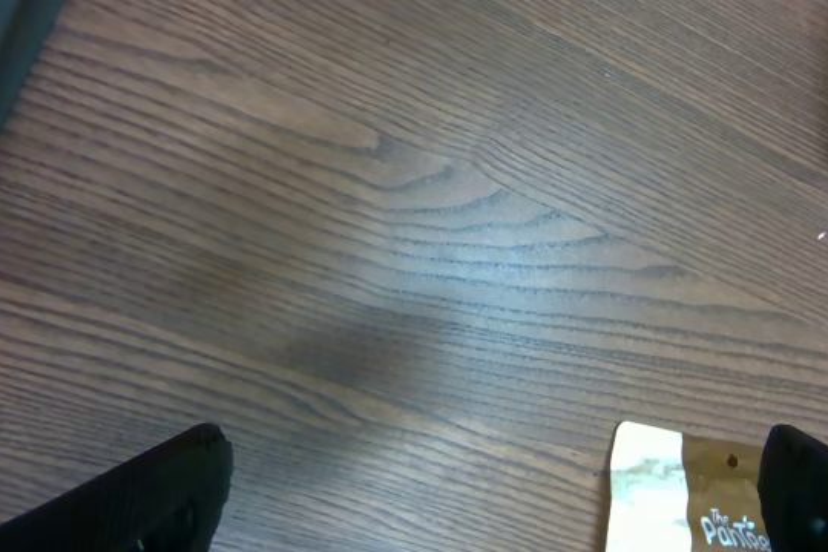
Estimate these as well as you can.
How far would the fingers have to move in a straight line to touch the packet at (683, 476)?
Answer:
23.0 centimetres
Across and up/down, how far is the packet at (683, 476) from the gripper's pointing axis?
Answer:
11.0 centimetres right, 15.3 centimetres down
